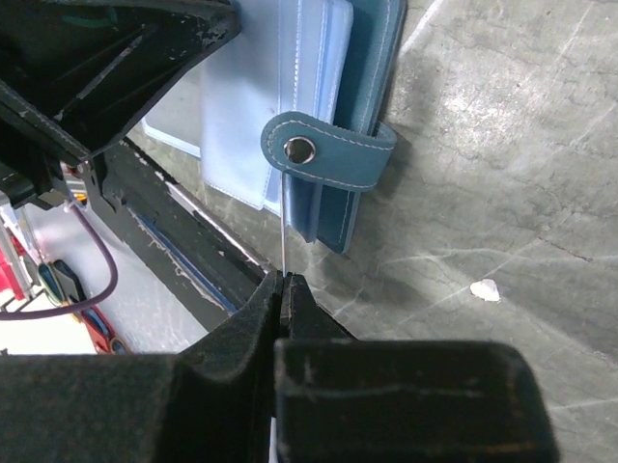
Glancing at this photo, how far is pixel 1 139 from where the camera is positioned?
13.7 centimetres

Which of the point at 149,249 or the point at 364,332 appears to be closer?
the point at 364,332

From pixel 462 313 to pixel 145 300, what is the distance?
1.181ft

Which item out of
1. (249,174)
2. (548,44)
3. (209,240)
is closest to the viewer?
(548,44)

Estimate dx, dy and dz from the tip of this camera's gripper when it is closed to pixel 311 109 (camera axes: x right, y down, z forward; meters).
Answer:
(0.008, -0.062, 0.003)

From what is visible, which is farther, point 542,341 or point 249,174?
point 249,174

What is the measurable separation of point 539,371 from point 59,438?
155 millimetres

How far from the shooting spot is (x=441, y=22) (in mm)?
120

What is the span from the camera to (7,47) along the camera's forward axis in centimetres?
12.6

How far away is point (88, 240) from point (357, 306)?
43.2cm

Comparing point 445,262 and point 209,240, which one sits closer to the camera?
point 445,262

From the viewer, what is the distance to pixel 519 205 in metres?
0.13

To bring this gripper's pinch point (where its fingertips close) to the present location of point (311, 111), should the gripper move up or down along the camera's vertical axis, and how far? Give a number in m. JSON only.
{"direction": "up", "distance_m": 0.062}

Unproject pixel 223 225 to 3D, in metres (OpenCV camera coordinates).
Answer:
(-0.053, -0.004, 0.259)

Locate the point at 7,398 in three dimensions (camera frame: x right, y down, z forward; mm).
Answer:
(-23, 13, 31)

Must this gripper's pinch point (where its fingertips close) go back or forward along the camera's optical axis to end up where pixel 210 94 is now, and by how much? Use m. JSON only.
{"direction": "forward", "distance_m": 0.046}

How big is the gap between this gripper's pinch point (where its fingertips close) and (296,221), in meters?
0.03

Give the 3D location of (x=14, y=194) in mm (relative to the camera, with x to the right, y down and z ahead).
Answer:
(-102, -13, 143)

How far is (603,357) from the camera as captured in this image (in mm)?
127

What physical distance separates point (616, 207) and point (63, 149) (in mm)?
177

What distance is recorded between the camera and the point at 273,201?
188 mm

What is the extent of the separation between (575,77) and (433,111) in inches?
1.57

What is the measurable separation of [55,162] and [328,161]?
101mm

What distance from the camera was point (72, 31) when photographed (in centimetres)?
13.3

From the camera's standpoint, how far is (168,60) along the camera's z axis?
160 millimetres

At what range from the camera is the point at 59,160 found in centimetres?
15.4

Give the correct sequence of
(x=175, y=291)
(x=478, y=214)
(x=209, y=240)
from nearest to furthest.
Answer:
1. (x=478, y=214)
2. (x=209, y=240)
3. (x=175, y=291)
